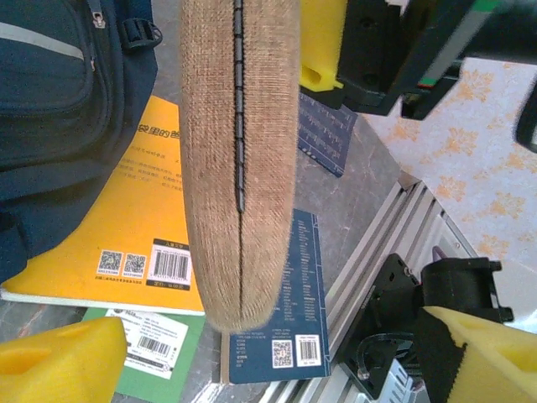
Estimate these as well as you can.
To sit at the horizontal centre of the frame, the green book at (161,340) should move right.
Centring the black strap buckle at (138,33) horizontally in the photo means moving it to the right.
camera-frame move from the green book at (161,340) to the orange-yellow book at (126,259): 24 millimetres left, 65 millimetres up and 9 millimetres back
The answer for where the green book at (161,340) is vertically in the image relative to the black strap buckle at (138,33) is down.
